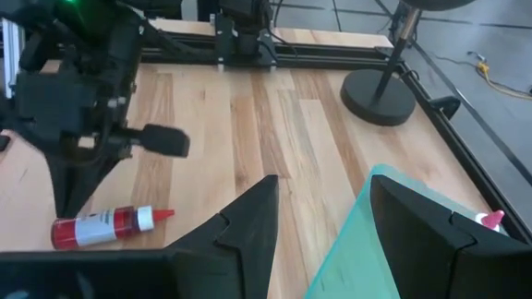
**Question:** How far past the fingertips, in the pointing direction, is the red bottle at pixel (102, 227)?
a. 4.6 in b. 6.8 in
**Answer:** b. 6.8 in

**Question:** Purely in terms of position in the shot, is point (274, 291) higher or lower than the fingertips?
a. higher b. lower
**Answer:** b. lower

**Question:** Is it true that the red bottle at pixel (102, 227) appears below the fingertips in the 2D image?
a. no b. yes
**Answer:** b. yes

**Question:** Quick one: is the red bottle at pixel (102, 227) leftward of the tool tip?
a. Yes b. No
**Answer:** a. Yes

